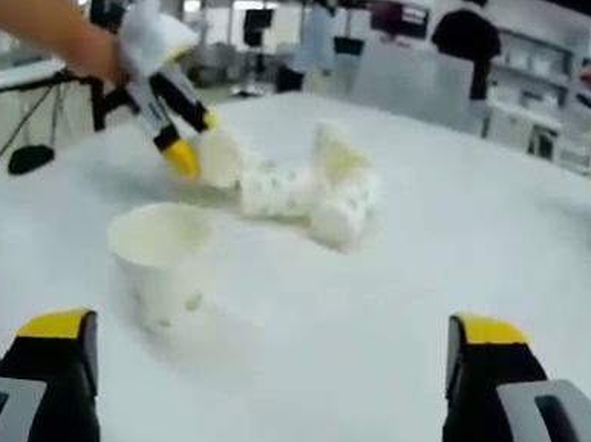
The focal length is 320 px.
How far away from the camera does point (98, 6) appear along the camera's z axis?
55.1 centimetres

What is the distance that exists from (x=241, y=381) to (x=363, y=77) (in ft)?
3.94

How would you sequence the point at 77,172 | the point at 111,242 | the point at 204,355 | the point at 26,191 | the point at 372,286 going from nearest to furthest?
1. the point at 111,242
2. the point at 204,355
3. the point at 372,286
4. the point at 26,191
5. the point at 77,172

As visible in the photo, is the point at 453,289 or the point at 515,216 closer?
the point at 453,289

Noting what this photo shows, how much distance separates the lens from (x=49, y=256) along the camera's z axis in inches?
10.31

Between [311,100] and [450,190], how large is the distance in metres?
0.75

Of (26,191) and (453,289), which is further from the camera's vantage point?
(26,191)

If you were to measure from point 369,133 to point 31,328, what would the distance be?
0.83 meters

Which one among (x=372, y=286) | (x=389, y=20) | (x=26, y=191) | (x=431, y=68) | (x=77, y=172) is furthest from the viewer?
(x=389, y=20)

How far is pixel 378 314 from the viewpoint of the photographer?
0.898 ft

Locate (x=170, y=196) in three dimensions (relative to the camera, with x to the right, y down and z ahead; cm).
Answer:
(-16.4, -3.0, 40.5)

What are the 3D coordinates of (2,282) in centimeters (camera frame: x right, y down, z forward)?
(-27.5, 7.3, 21.2)

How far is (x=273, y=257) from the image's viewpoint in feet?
1.07

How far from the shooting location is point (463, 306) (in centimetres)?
28.5

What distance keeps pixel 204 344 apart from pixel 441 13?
5.42 meters

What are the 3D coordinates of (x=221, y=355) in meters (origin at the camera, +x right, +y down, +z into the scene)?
(-0.051, 0.099, 0.218)

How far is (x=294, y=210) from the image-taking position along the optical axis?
372 mm

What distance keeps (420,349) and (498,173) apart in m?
0.61

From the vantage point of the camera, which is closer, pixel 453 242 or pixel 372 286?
pixel 372 286

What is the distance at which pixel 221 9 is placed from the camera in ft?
15.37

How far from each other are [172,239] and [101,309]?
0.09 metres

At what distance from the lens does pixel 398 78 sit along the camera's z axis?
3.563 feet

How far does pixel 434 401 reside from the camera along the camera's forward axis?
0.20 meters
